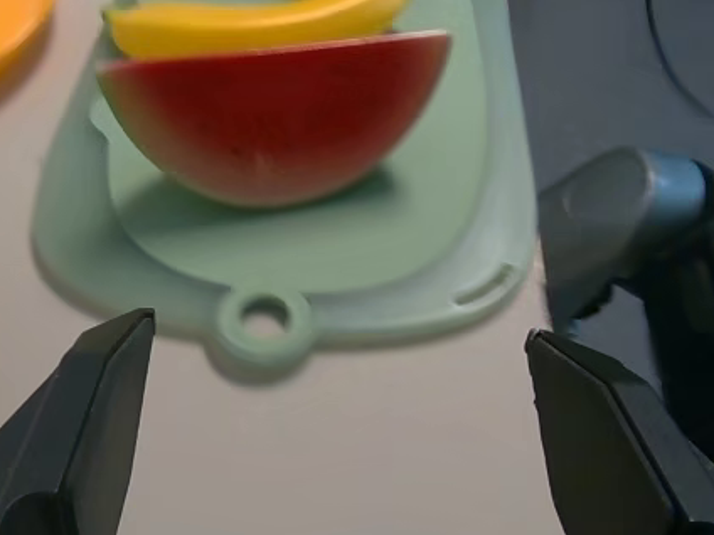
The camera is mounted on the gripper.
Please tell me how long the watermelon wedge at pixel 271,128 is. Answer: 108 millimetres
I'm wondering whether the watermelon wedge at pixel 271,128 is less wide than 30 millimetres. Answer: no
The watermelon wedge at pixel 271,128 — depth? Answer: 239 millimetres
